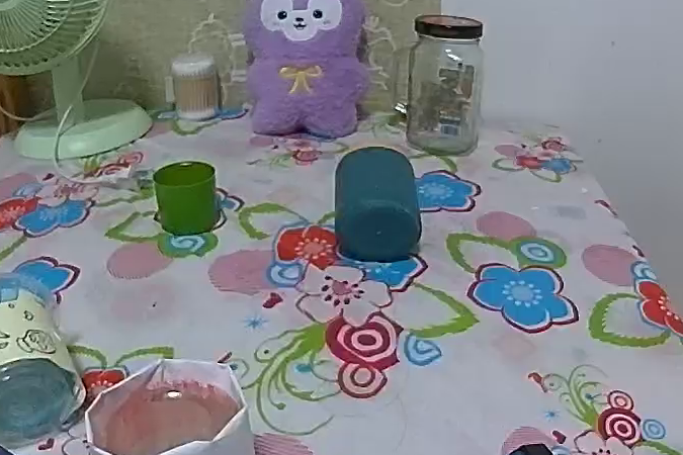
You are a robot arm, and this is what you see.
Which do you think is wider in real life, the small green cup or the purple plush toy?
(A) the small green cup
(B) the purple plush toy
(B) the purple plush toy
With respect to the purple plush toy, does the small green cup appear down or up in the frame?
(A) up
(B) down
(B) down
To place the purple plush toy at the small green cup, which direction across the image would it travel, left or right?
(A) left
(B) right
(A) left
